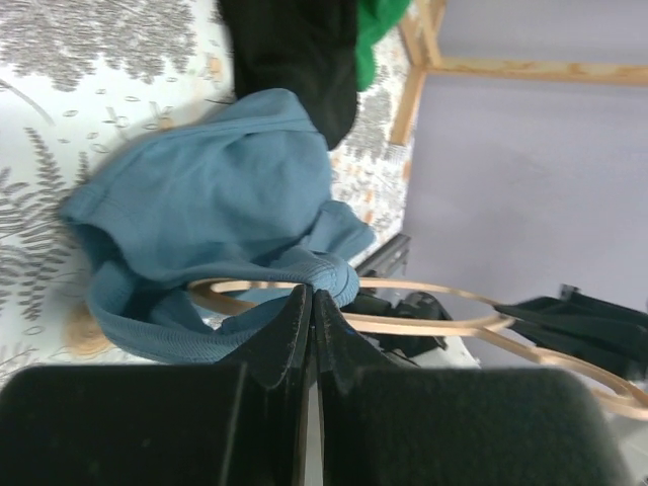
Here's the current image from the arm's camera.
Estimate how far from the lens point column 560, row 216 is.
A) 120.7 centimetres
B) 372.2 centimetres
C) 211.9 centimetres
D) 68.7 centimetres
Answer: D
what depth is point column 435, row 76 at
A) 72.7 centimetres
B) 112.5 centimetres
Answer: A
Hey, which is nearer the camera, point column 585, row 128 or point column 420, row 272?
A) point column 420, row 272
B) point column 585, row 128
Answer: B
Depth check: which is nearer the camera, point column 32, row 225 or point column 340, row 183?
A) point column 340, row 183
B) point column 32, row 225
Answer: B
